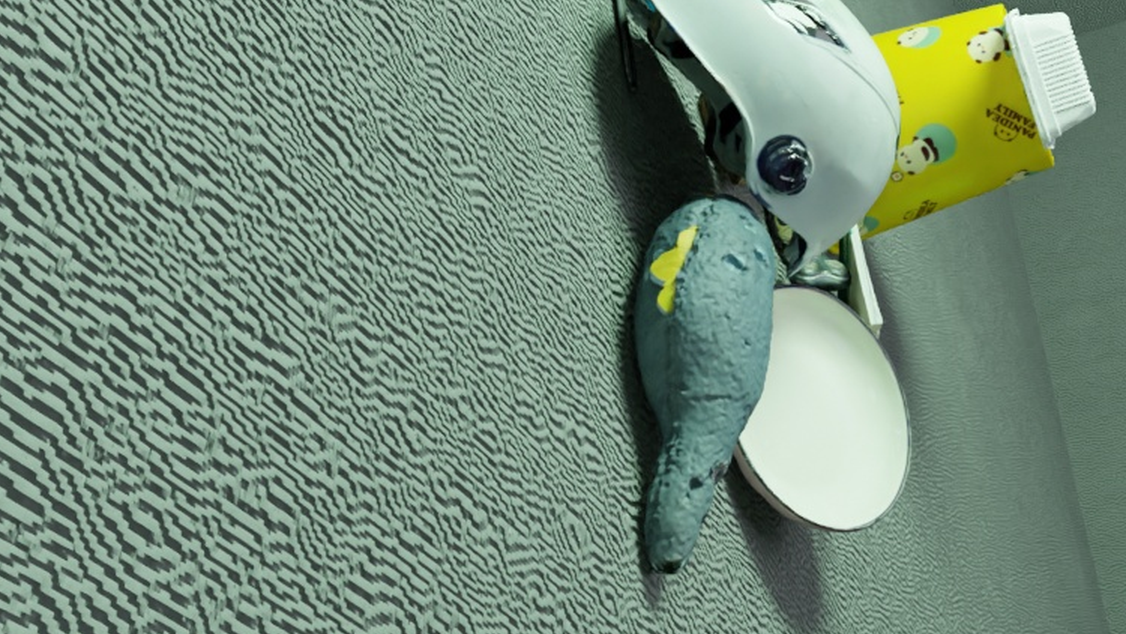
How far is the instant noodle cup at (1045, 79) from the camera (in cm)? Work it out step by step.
Edge pixels: (1009, 12), (1054, 147)
Real span ≈ 14.4 cm
Apparent span = sqrt((1054 - 1009)^2 + (147 - 12)^2) = 142 px
Focal length ≈ 1380 px
Depth = focal length * real span / apparent span = 1380 * 14.4 / 142 = 139.9 cm
